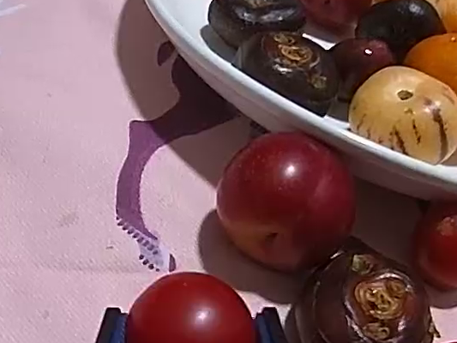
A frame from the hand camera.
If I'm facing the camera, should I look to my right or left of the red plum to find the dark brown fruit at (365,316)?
Left.
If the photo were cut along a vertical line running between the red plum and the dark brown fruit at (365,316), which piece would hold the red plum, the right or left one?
Left.
